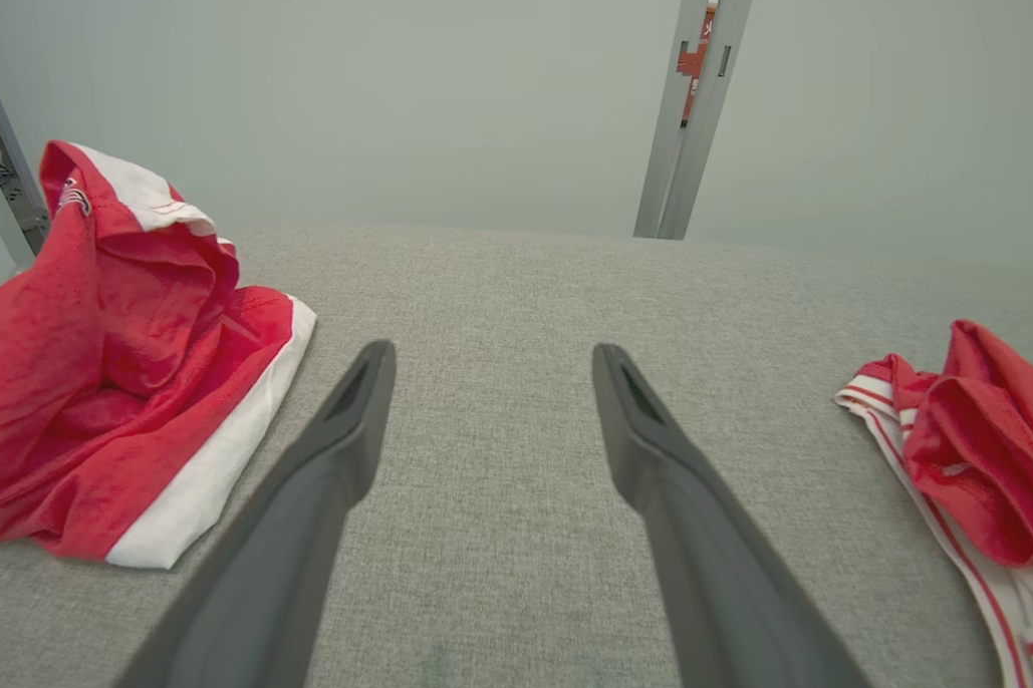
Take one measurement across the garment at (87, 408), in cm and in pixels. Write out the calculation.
Real size: about 15.0 cm
Edge pixels: (13, 538), (202, 212)
Size in the image = sqrt((202 - 13)^2 + (538 - 212)^2) = 377 px
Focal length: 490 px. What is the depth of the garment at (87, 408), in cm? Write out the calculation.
Depth = focal length * real size / size in the image = 490 * 15.0 / 377 = 19.5 cm
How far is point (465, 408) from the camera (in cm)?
24.5
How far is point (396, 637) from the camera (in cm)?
16.5
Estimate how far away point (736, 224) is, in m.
0.719
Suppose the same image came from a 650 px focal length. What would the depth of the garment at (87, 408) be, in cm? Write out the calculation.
Depth = focal length * real size / size in the image = 650 * 15.0 / 377 = 25.9 cm
